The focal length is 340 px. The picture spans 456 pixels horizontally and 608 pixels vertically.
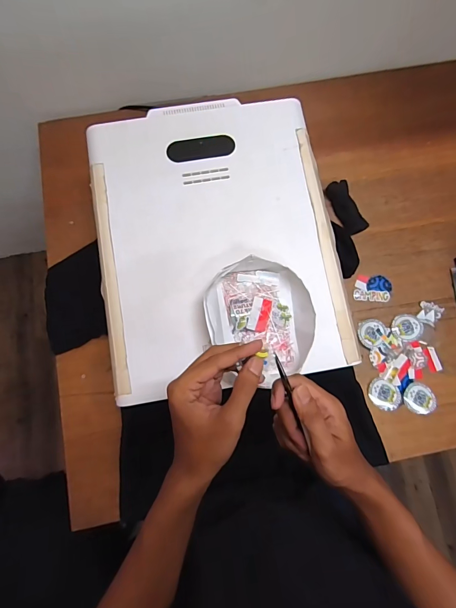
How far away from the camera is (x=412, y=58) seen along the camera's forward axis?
87.5 cm

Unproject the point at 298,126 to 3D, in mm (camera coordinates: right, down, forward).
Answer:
(130, -326, 627)

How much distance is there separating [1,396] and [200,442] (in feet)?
4.97

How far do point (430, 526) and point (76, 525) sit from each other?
1431 millimetres

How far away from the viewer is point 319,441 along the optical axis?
1.080 ft

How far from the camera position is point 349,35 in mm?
876

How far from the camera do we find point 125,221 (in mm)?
584

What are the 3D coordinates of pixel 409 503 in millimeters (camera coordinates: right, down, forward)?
(756, 833, 1422)

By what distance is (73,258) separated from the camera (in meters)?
0.77

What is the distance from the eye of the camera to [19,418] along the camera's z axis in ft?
4.76

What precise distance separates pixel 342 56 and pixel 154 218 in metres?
0.74

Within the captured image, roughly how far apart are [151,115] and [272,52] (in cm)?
52.6

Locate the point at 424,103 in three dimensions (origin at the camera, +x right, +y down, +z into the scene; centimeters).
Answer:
(48.6, -49.5, 84.3)

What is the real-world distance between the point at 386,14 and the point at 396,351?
81.3cm

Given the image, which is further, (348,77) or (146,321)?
(348,77)

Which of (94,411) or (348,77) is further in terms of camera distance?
(348,77)

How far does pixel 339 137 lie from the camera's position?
0.82 meters

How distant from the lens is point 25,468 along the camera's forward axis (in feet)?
4.60

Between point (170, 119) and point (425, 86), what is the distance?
683mm

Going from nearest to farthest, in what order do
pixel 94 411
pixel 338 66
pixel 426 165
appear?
1. pixel 94 411
2. pixel 426 165
3. pixel 338 66

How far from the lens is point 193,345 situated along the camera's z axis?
560mm

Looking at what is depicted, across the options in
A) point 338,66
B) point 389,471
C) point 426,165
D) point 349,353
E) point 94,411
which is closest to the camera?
point 349,353

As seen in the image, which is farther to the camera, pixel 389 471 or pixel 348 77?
pixel 389 471
